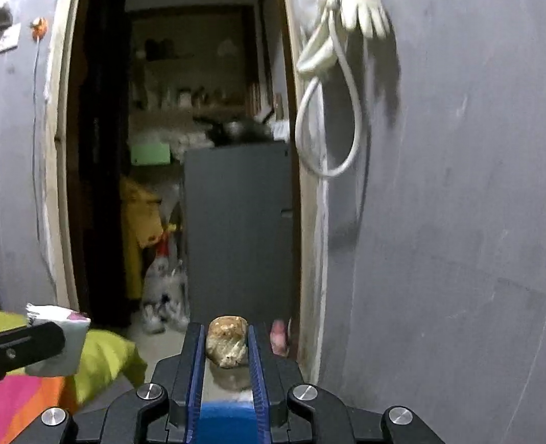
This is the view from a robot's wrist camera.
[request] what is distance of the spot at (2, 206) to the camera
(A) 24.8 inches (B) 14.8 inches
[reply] A
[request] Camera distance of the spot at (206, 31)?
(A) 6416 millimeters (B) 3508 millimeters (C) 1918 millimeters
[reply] C
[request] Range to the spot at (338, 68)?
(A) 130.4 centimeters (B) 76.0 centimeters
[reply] B
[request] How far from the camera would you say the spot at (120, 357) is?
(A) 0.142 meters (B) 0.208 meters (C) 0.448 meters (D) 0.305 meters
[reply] D
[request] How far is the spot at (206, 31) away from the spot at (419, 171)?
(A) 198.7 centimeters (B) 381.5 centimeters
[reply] A
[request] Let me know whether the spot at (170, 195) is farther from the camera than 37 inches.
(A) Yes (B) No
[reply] A
